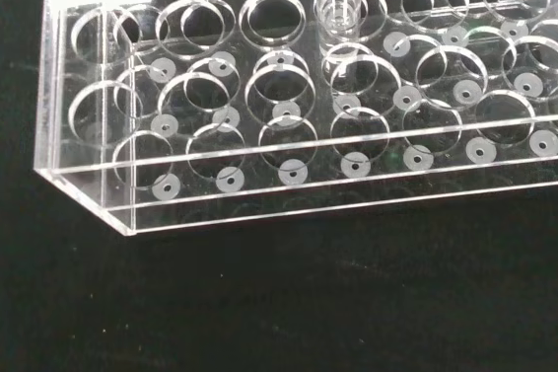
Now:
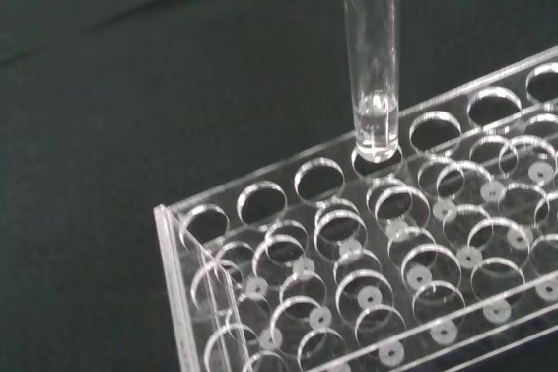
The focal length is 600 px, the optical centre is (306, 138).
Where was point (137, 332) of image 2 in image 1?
[10, 84]
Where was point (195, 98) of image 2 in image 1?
out of view
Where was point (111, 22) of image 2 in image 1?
out of view
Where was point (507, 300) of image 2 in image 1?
[432, 148]
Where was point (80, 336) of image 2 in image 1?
out of view
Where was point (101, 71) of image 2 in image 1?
out of view
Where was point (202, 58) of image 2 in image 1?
out of view
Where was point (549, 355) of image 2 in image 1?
[459, 216]
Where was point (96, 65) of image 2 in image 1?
out of view
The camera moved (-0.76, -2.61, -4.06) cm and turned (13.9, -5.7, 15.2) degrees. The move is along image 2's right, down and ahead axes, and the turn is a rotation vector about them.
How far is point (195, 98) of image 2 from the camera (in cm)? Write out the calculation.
Same point in image 1: out of view, so can't triangulate
Depth ≈ 37.0 cm
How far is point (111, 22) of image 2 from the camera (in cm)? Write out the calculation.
Same point in image 1: out of view, so can't triangulate
Depth ≈ 42.9 cm
